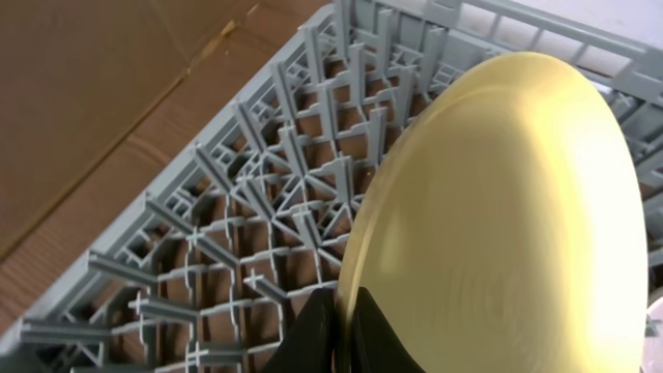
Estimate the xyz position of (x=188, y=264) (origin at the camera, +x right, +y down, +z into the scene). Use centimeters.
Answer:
(-12.6, 6.7, 28.9)

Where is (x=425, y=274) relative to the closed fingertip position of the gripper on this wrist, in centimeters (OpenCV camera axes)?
(3.1, -0.5, 1.7)

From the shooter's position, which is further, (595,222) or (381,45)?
(381,45)

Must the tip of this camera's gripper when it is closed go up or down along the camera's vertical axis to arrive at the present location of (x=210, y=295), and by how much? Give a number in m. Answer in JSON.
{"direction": "down", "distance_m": 0.060}

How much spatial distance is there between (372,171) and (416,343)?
229mm

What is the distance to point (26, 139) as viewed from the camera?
1.004ft

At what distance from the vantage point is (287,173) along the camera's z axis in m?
0.336

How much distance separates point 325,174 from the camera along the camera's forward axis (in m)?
0.330

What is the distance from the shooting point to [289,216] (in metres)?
0.312

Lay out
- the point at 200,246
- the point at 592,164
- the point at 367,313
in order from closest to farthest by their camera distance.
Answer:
the point at 367,313, the point at 592,164, the point at 200,246

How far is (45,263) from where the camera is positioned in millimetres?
326

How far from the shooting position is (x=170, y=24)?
14.86 inches

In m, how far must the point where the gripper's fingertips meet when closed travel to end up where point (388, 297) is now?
0.021

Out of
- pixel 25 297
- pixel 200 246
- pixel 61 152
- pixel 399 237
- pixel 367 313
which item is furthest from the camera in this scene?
pixel 61 152

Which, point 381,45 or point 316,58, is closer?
point 316,58

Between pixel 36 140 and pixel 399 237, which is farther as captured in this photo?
pixel 36 140

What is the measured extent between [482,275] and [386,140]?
0.769ft

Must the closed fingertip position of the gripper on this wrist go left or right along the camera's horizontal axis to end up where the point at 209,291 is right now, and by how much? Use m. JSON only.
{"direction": "left", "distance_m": 0.106}

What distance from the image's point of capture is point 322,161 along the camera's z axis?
34.0cm

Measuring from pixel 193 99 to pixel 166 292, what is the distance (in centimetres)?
22.9

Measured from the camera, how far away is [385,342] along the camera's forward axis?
6.3cm

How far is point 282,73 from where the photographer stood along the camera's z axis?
32.3 cm

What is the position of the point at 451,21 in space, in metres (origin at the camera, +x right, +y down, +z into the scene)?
(0.120, -0.169, 0.341)

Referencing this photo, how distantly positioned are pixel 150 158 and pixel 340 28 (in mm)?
257

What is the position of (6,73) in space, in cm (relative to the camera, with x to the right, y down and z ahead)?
(-26.8, -9.3, 27.3)

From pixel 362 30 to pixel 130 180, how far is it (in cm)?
31.5

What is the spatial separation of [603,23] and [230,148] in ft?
1.256
